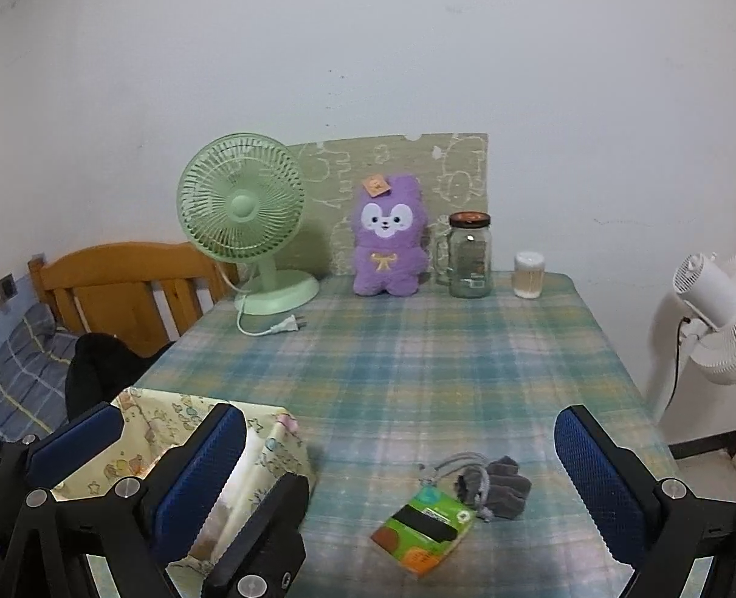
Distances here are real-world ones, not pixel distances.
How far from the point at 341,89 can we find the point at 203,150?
0.292 metres

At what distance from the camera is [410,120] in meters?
0.640

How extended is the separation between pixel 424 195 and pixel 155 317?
31.16 inches

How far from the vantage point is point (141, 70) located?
2.151ft

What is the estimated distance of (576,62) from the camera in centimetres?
51.9

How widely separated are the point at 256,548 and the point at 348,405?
0.361 m

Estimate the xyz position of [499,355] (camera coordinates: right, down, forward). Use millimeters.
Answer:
(178, 77, 482)

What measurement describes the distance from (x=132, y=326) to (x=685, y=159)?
148.4cm

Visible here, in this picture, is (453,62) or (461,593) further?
(453,62)

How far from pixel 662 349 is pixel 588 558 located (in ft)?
2.546

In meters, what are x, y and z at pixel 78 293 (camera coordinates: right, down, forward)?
(-0.966, -0.018, 0.967)

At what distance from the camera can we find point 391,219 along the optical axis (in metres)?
0.653

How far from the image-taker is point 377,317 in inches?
24.27

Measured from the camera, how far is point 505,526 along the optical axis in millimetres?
258

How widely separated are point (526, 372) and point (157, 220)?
2.863 ft

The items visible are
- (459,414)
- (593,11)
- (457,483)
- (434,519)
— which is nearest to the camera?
(434,519)

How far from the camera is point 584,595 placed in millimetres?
179

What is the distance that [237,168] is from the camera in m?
0.531

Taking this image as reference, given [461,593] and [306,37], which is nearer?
[461,593]

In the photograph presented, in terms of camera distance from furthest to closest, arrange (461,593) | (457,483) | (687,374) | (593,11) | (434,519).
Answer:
(687,374) > (593,11) > (457,483) > (434,519) > (461,593)

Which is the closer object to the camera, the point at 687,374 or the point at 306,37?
the point at 306,37

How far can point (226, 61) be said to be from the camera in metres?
0.631

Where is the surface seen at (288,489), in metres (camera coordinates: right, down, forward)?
(-0.024, 0.056, 0.099)
